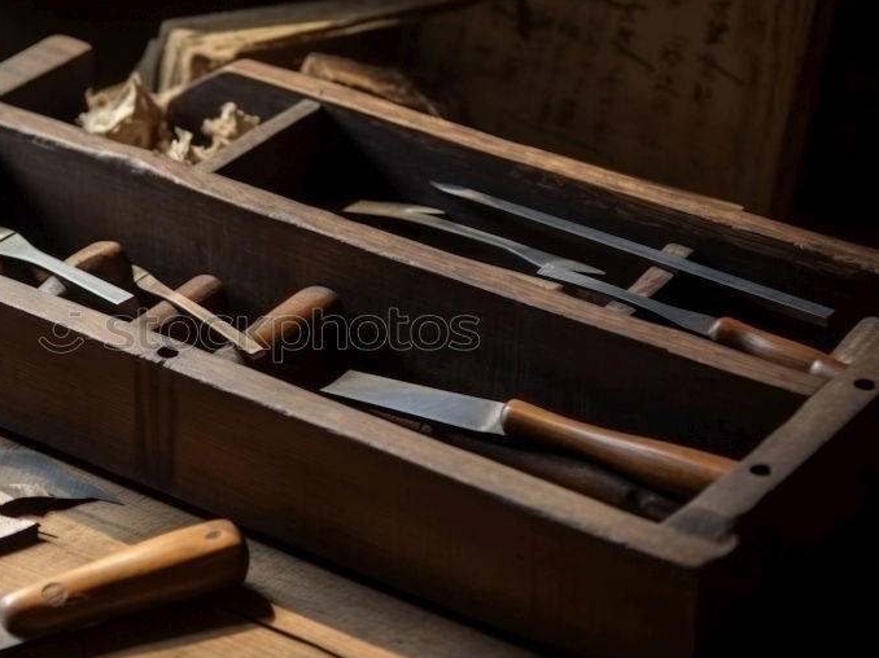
Do you think the chisel near (656, 255) or point (689, 544) is closer to the camera?
Answer:
Point (689, 544).
how far away is the wooden box side panel near (243, 457) from the chisel near (656, 255)
Answer:
20.4 cm.
Compute the depth of the wooden box side panel near (243, 457) in camera coordinates.
Answer:
101.2 cm.
